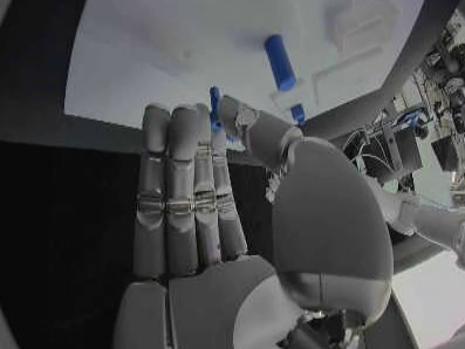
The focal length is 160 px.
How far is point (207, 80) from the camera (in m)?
0.157
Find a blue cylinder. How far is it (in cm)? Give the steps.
Position in the image: (282, 73)
Edge pixels: (271, 37), (288, 89)
Size in pixels = √((288 - 271)² + (89 - 37)²) = 55 px
Actual size ≈ 4.2 cm
Depth = focal length × actual size / size in pixels = 160 × 4.2 / 55 = 12.2 cm
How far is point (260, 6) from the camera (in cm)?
9.7
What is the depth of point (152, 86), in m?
0.134
